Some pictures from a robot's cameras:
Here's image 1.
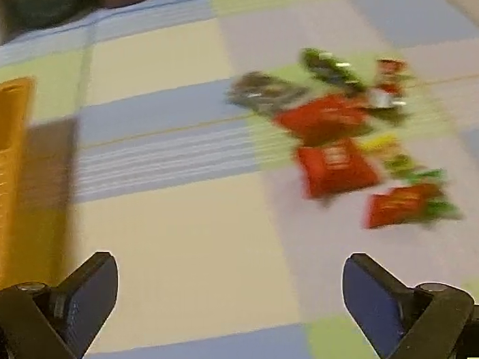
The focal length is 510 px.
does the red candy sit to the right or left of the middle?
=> right
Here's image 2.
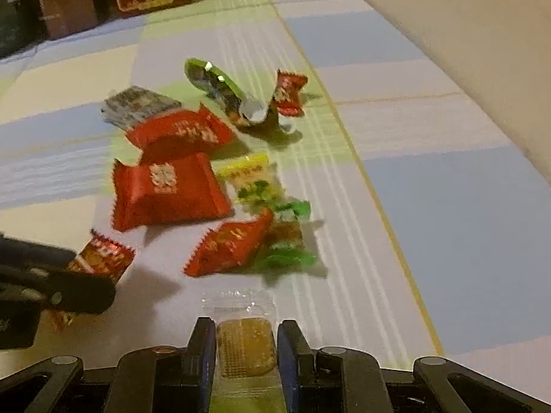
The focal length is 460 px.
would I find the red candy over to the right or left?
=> left
